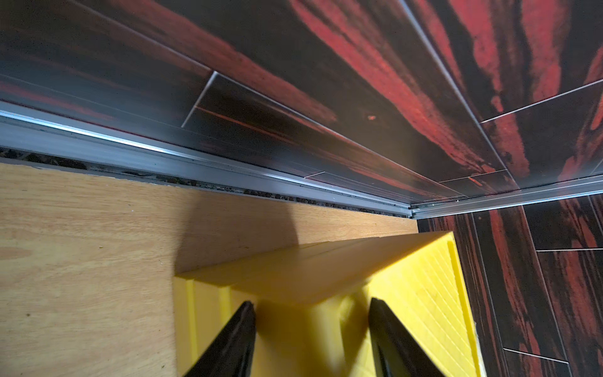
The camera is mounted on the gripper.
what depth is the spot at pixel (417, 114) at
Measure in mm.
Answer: About 191 mm
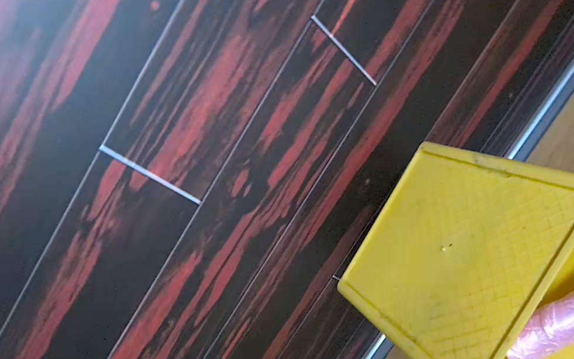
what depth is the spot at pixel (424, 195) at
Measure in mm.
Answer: About 386 mm
